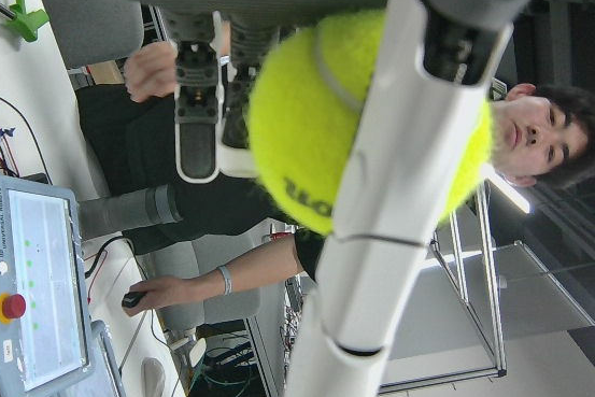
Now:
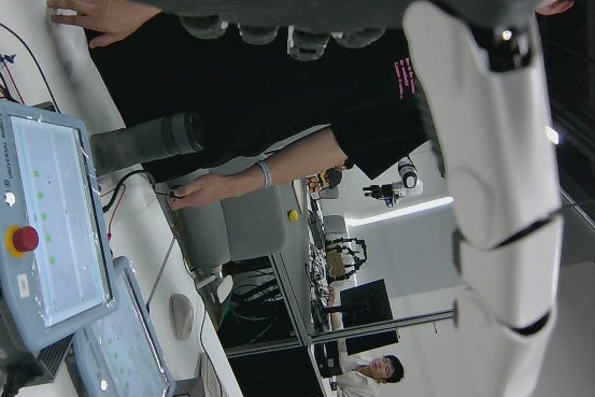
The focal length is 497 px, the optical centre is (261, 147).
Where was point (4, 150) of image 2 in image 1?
[1, 221]
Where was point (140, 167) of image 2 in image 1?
[121, 234]
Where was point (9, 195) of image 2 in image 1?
[1, 264]
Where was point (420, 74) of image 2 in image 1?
moved
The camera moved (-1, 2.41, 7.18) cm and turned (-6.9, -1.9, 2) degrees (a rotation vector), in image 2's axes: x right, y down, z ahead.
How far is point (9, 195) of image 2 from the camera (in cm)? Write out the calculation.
Same point in image 1: (1, 264)
Lens distortion: small
With the camera's turn undone = (1, 264) rotated by (6.9, 1.9, -2) degrees = (30, 209)
Disparity in x = 30 - 9 = 21 px
Pixels from centre = 30 - 261 = -231 px
Depth = (focal length * move right - pixels from centre * move ahead) / disparity = (497 * (-1) - (-231) * 7.18) / 21 = (-497 - (-1658.58)) / 21 = 1161.58 / 21 = 55.3 cm
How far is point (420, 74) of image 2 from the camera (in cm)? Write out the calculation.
Same point in image 1: it moved, so can't triangulate
Estimated depth ~ 16.6 cm
